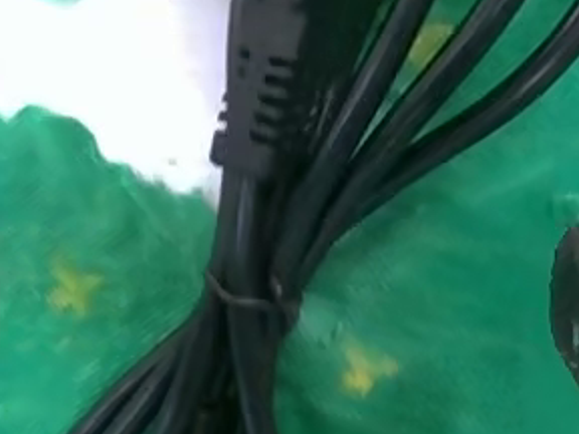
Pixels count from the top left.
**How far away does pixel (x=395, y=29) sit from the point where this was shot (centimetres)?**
Roughly 17.1 cm from the viewpoint.

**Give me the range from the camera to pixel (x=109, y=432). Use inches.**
I'd say 8.5 in.

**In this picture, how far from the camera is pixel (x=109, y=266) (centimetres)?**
It's about 22.3 cm away.

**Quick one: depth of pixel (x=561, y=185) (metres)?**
Around 0.207 m.

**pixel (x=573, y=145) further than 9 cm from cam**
yes

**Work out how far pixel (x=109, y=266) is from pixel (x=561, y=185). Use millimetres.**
It's about 112 mm.

